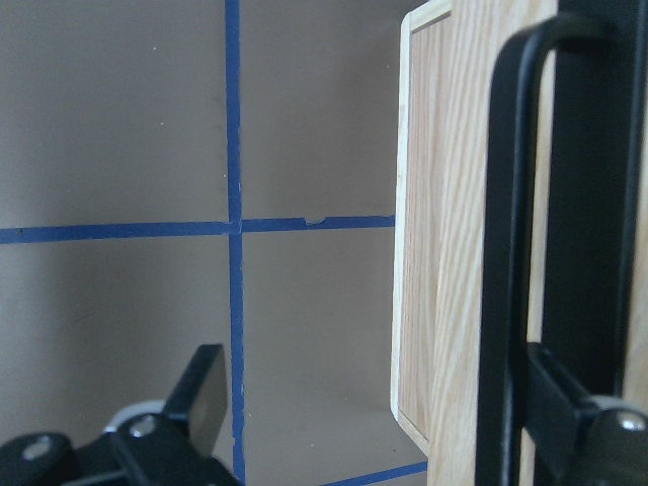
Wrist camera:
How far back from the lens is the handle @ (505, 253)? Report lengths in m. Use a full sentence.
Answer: Seen from the camera, the handle @ (505, 253) lies at a depth of 0.130 m.
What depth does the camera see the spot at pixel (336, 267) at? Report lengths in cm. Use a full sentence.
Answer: From where the picture was taken, the spot at pixel (336, 267) is about 38.3 cm away.
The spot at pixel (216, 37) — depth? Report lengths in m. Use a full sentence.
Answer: Measured from the camera, the spot at pixel (216, 37) is 0.325 m away.
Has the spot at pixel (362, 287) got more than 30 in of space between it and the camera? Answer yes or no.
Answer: no
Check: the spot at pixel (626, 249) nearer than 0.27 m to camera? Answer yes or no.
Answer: yes
